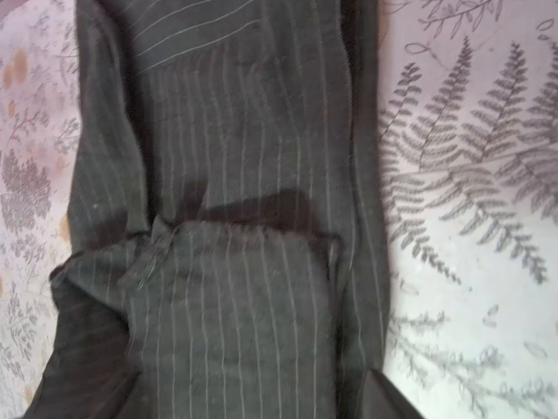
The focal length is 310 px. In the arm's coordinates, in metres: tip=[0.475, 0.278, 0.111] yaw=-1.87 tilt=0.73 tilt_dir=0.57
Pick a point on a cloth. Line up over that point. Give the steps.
Cloth: at (221, 283)
Going straight down, the gripper lands at: (339, 314)
Offset right in the picture ≈ -0.065 m
Offset up in the picture ≈ 0.010 m
Picture right, in the arm's axes = (cos(yaw), sin(yaw)) = (cos(-1.87), sin(-1.87)) = (-0.295, -0.956)
Picture up, in the arm's axes = (-sin(yaw), cos(yaw)) = (0.956, -0.295)
Move = offset right × picture right + offset up × picture up = -0.065 × (-0.295, -0.956) + 0.010 × (0.956, -0.295) = (0.029, 0.059) m
Target = tip + move = (0.475, 0.278) + (0.029, 0.059) = (0.504, 0.337) m
Distance to move = √(0.029² + 0.059²) = 0.066 m
Lined up already (within 0.02 m)? 0.066 ≥ 0.02, so no
